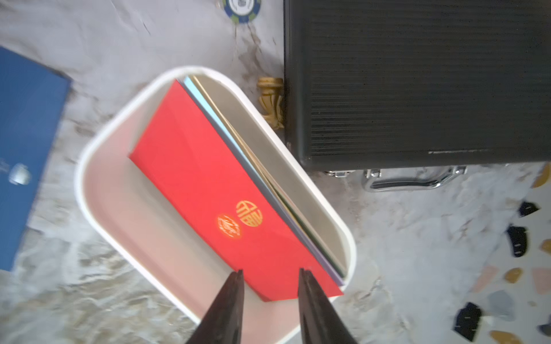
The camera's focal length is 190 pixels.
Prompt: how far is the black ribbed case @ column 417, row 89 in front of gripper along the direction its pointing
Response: ~12.1 cm

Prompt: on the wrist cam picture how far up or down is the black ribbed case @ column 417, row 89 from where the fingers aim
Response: up by 7.2 cm

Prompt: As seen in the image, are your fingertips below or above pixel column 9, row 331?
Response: above

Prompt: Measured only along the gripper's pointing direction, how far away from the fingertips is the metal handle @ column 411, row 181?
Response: ~15.7 cm

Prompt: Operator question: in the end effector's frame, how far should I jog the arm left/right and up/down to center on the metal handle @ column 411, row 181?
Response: right by 18.0 cm / down by 3.6 cm

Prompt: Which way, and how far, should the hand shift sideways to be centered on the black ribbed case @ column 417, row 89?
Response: right by 12.8 cm

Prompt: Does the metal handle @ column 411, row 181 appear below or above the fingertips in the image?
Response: above

